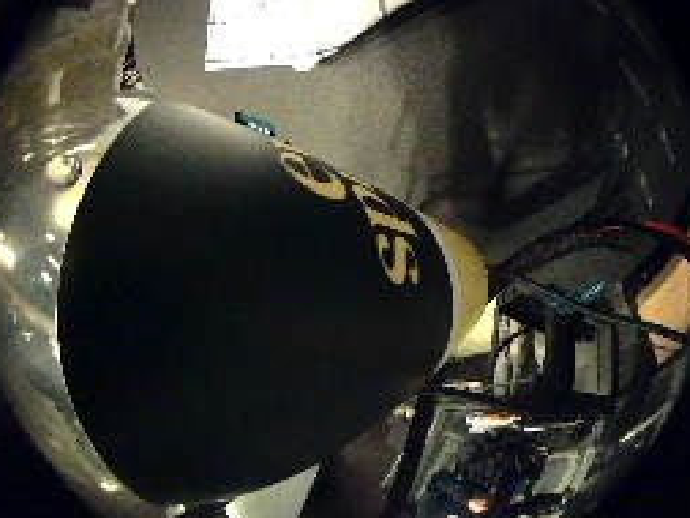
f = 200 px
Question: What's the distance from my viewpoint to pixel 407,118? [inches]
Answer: 6.0 in

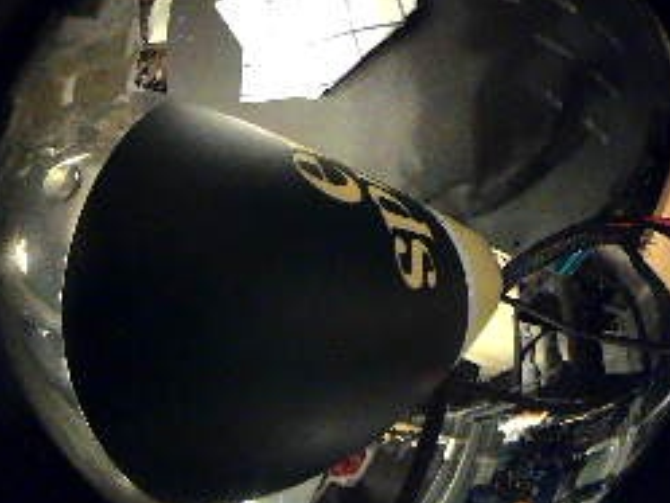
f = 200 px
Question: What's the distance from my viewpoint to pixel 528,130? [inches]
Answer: 5.2 in

